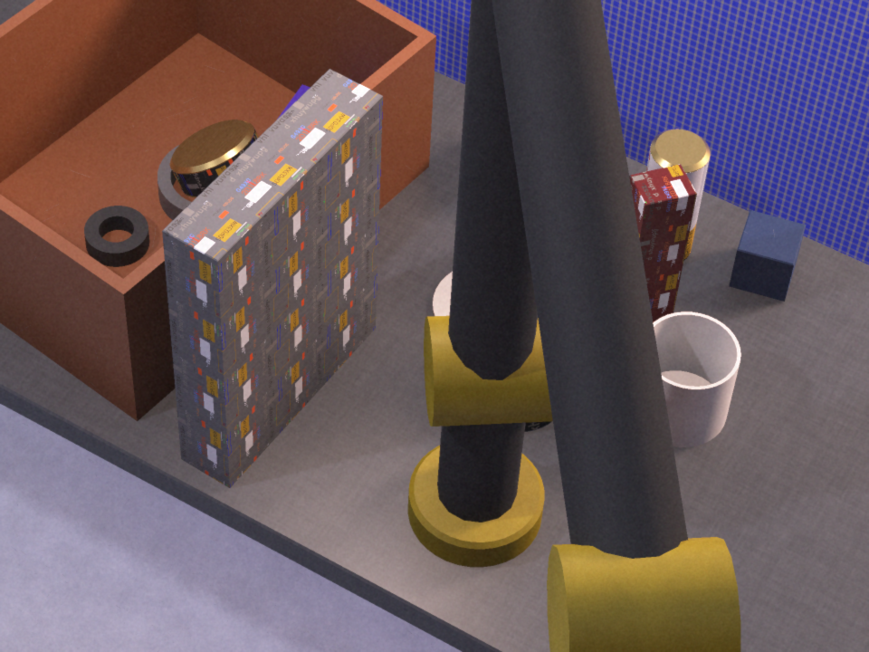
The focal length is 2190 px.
* **required jaw opening for the block located at 767,255 (centimetres):** 5
